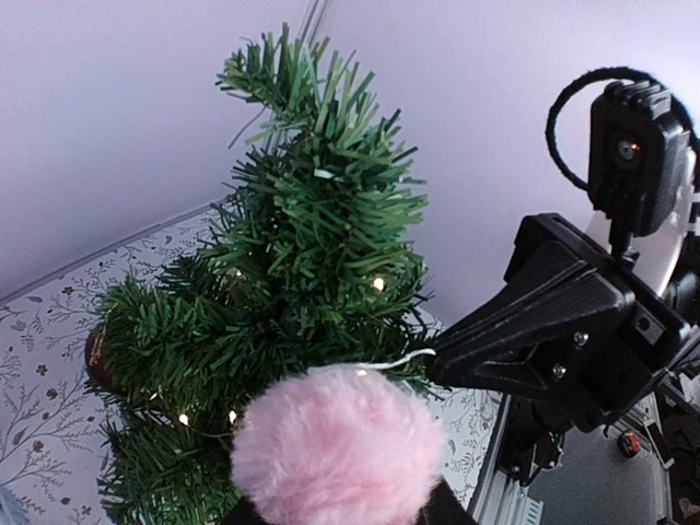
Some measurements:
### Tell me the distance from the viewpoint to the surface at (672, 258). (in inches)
Around 4.7in.

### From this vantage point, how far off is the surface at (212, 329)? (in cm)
Around 15.6cm.

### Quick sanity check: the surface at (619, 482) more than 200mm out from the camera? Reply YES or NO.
YES.

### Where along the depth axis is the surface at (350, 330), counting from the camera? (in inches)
Around 6.5in.

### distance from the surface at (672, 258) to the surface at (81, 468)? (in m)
Around 0.535m.

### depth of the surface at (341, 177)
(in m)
Around 0.118m.

